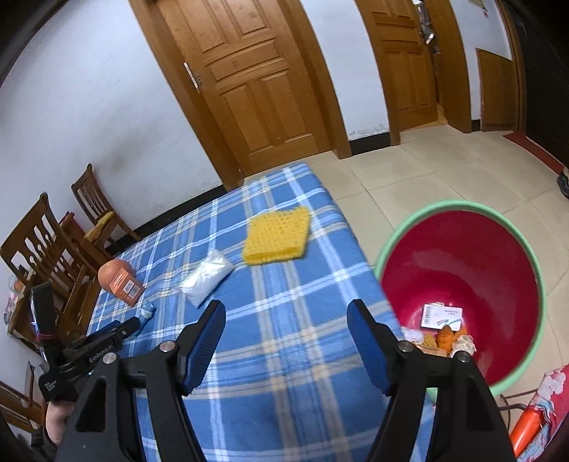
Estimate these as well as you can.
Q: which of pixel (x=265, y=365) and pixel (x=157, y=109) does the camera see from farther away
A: pixel (x=157, y=109)
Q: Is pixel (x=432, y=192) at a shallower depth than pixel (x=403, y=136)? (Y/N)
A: Y
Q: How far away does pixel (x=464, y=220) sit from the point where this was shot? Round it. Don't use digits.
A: twenty-two centimetres
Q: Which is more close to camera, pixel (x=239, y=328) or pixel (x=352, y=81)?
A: pixel (x=239, y=328)
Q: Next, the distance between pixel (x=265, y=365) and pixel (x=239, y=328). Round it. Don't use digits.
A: five centimetres
